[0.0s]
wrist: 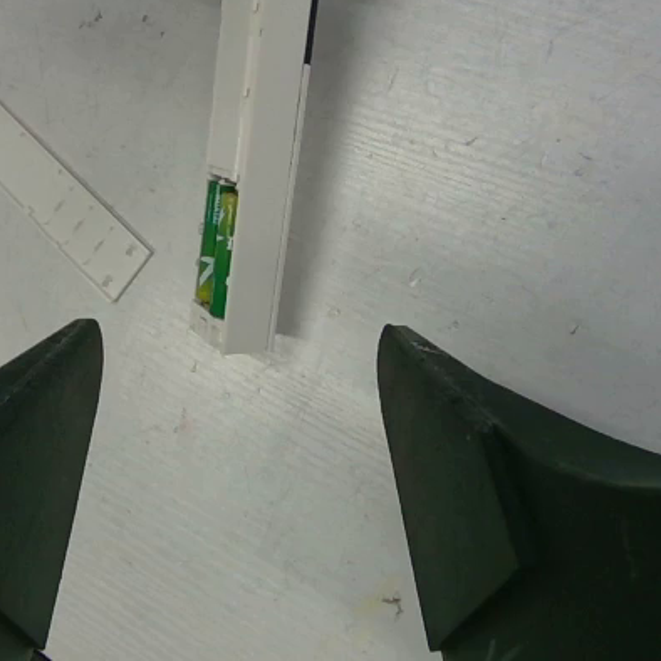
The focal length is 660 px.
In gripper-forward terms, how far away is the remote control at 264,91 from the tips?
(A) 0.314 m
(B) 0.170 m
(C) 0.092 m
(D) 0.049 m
C
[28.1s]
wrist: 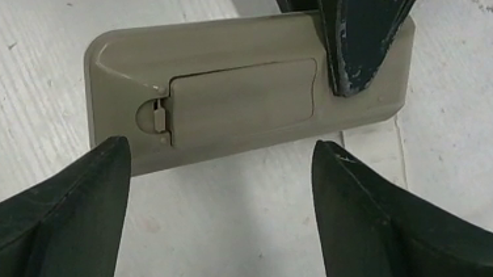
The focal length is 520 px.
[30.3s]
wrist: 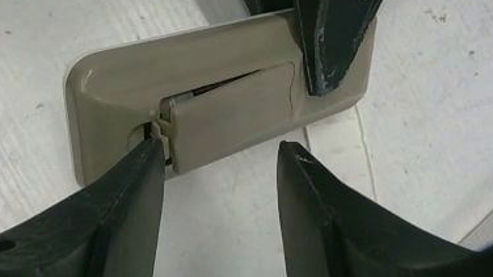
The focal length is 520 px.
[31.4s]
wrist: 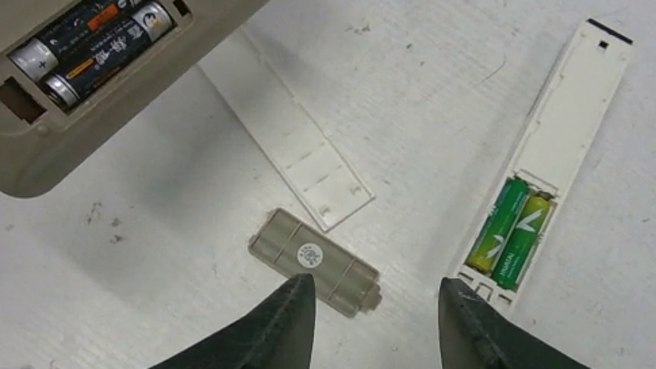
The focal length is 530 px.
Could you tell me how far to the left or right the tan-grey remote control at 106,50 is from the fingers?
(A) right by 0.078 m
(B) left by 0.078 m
B
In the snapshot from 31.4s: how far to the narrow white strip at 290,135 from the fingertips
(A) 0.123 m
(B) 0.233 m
A
